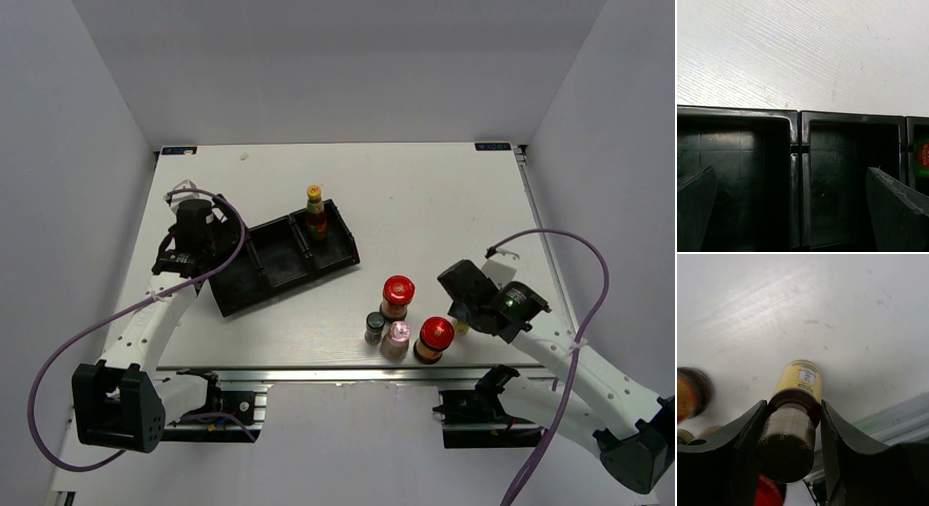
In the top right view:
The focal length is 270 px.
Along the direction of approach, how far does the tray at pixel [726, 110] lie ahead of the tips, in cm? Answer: Approximately 7.2 centimeters.
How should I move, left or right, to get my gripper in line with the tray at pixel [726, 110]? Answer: Left.
